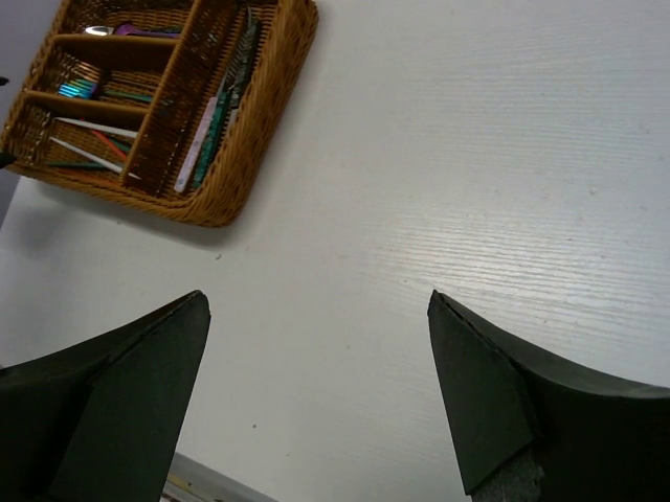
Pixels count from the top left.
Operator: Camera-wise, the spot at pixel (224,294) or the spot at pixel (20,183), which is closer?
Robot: spot at pixel (224,294)
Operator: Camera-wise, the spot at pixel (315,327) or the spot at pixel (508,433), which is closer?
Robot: spot at pixel (508,433)
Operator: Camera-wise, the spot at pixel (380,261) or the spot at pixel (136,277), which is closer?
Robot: spot at pixel (380,261)
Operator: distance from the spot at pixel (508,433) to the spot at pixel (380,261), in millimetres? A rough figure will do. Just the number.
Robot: 266
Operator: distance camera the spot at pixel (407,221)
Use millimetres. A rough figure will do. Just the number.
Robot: 346
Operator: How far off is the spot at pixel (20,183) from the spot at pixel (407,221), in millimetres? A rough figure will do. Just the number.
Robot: 601
